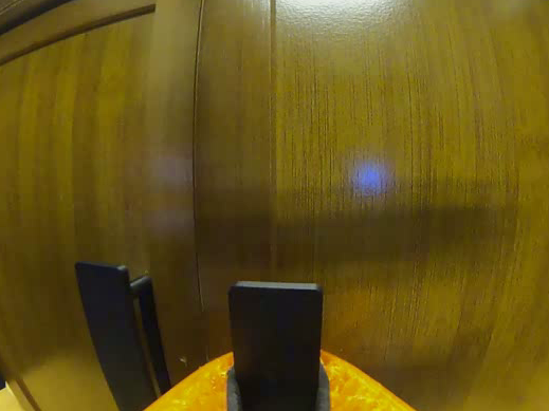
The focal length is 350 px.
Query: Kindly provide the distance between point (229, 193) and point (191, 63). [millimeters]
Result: 69 mm
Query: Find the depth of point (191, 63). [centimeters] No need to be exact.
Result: 14 cm
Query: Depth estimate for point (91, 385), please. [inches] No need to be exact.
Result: 8 in
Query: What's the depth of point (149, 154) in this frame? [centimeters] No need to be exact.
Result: 15 cm
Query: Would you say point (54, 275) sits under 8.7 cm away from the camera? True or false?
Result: false
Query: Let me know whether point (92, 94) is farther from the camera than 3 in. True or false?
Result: true
